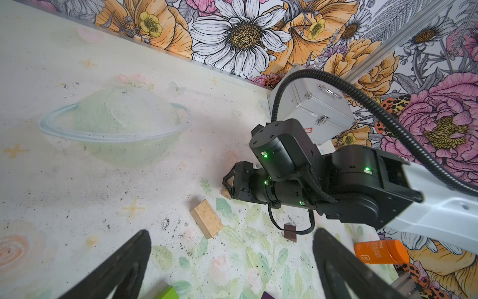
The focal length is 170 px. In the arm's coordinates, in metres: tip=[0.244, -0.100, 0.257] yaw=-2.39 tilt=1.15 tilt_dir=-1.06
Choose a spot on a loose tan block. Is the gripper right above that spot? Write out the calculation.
Loose tan block: at (206, 218)
Spot straight below the gripper: (159, 262)
Offset right in the image ≈ 0.063 m
Offset up in the image ≈ 0.063 m
Image right, in the arm's axes = (cos(yaw), sin(yaw)) = (cos(-2.39), sin(-2.39)) = (-0.731, -0.683)
Image up, in the arm's axes = (-sin(yaw), cos(yaw)) = (0.683, -0.731)
Move = offset right · image right + offset up · image up = 0.063 · (-0.731, -0.683) + 0.063 · (0.683, -0.731) = (-0.003, -0.089) m
New position = tip + move = (0.244, -0.100) + (-0.003, -0.089) = (0.241, -0.189) m
Length of the move = √((-0.003)² + (-0.089)²) = 0.089 m
Lined up (within 0.02 m)? 0.089 ≥ 0.02, so no
